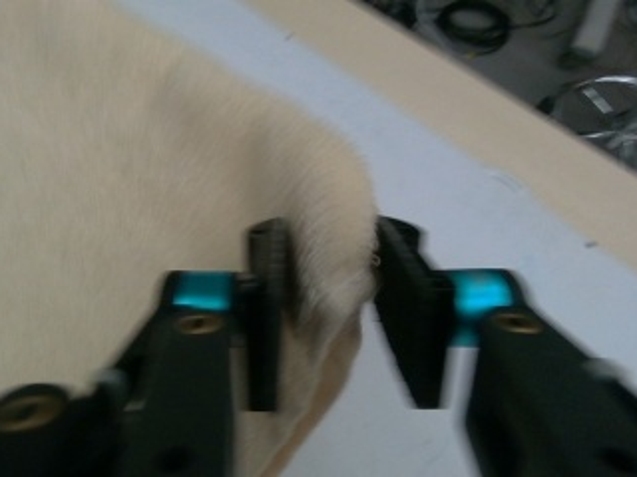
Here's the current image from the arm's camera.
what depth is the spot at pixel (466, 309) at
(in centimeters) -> 7.4cm.
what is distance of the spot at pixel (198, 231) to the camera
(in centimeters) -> 17.1cm.
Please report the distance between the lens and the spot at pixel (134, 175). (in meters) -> 0.181m.
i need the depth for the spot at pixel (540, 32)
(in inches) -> 52.1in.
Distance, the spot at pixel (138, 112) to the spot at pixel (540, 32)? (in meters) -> 1.461m.
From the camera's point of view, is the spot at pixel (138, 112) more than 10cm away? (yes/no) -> Yes.
